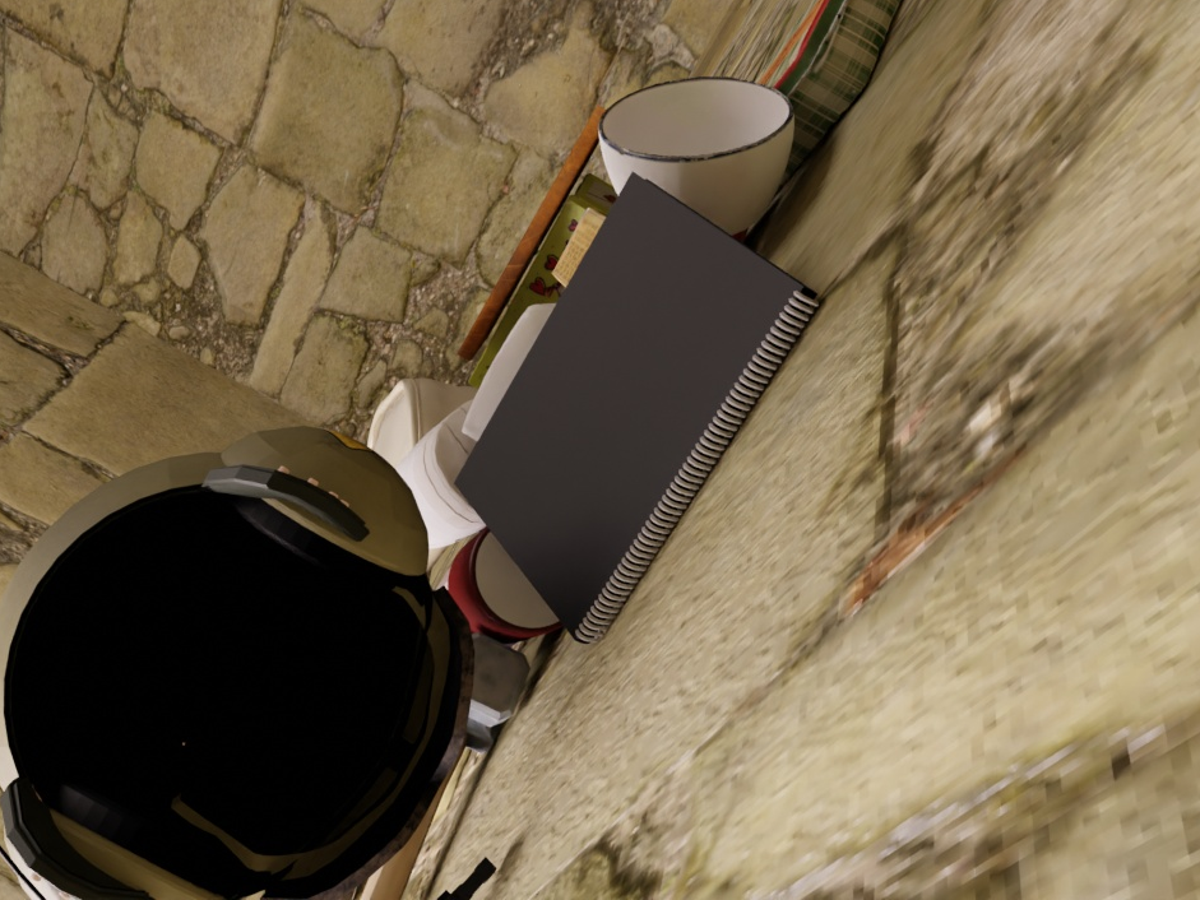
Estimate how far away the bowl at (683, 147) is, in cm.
71.8
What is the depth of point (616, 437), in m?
0.603
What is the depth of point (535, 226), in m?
1.039
